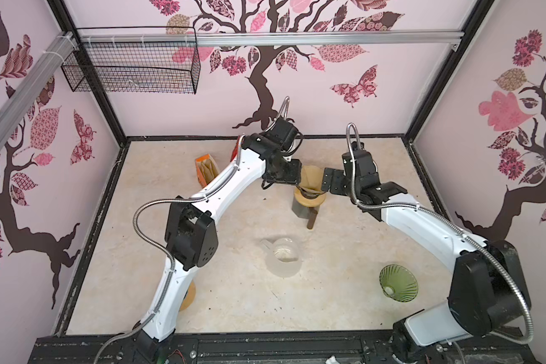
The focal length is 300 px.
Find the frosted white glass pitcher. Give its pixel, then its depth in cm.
(283, 258), 91.6 cm
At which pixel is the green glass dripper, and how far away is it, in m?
(397, 282), 0.844 m
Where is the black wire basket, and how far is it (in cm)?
(116, 60), 96.3 cm
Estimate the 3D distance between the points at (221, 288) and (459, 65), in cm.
103.2
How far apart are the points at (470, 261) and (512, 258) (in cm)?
6.9
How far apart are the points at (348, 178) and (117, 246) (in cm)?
71.6
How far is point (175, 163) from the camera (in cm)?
115.1
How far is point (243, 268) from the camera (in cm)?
89.6
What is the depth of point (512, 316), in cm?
44.8
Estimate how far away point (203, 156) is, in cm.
102.8
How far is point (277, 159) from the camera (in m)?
0.695
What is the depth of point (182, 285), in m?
0.617
